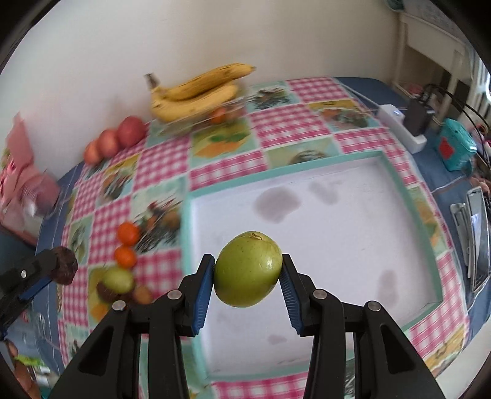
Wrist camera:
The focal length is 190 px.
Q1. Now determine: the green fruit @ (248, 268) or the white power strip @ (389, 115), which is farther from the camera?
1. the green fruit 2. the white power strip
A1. 2

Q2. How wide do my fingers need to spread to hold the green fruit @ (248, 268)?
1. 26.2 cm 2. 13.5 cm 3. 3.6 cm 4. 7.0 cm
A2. 3

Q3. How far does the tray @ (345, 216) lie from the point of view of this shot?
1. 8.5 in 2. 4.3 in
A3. 1

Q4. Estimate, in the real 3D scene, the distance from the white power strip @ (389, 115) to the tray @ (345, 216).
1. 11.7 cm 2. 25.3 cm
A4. 2

